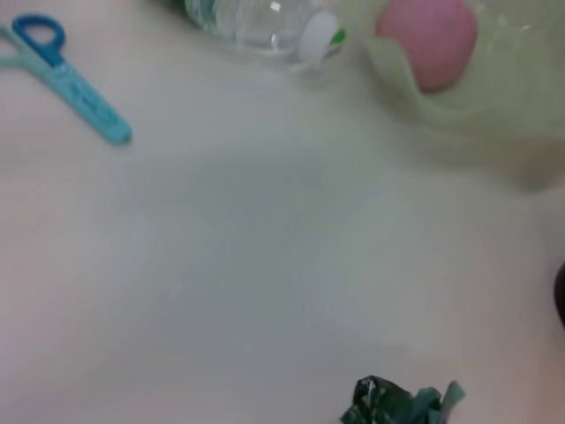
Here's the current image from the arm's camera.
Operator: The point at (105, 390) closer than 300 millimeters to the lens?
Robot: Yes
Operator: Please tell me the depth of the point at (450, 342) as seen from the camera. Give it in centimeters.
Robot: 26.6 centimeters
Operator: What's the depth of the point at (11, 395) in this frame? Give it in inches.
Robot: 9.0 inches
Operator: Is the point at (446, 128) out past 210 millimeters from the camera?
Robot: Yes
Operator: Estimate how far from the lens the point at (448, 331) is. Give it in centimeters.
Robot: 26.9 centimeters
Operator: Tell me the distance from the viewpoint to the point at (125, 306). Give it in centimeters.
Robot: 25.6 centimeters
